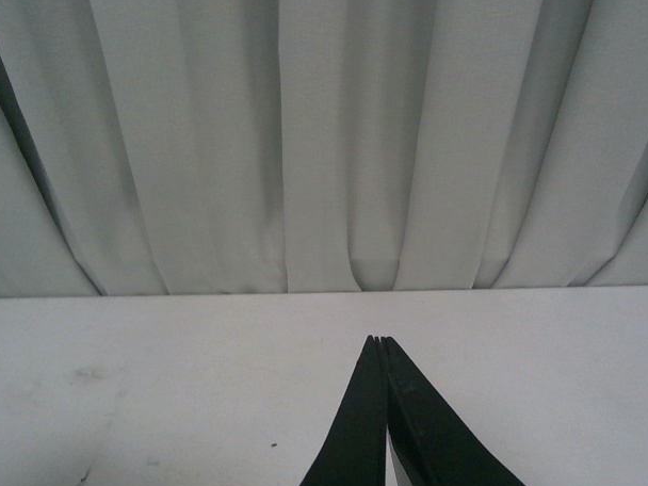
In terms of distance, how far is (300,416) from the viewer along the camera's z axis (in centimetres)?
37.6

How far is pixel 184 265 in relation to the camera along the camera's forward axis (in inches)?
19.03

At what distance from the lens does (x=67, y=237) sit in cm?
46.7

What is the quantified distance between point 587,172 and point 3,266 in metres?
0.637

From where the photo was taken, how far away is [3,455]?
351 mm

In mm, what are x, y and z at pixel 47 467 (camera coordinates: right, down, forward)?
(-224, 182, 341)

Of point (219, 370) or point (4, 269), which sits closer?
point (219, 370)

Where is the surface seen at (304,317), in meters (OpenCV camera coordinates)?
(-0.023, 0.085, 0.488)

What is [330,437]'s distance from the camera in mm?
68

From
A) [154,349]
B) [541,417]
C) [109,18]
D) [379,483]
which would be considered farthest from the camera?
[154,349]

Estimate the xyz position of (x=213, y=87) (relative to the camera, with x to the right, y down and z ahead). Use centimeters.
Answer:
(-9.3, -13.1, 36.0)

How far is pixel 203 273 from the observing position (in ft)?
1.621

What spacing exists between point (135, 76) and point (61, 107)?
8.1 centimetres

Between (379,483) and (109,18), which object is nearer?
(379,483)

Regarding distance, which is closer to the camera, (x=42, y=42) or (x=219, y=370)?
(x=42, y=42)

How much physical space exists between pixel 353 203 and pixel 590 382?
292 millimetres

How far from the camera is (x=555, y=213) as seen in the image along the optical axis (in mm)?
438

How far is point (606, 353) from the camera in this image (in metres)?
0.436

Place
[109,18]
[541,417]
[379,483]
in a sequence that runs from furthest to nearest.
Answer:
[541,417]
[109,18]
[379,483]

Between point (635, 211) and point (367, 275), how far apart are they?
30.3 cm

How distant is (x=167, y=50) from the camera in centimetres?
33.7

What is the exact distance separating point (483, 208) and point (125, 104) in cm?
34.7

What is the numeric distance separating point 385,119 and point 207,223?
207 mm
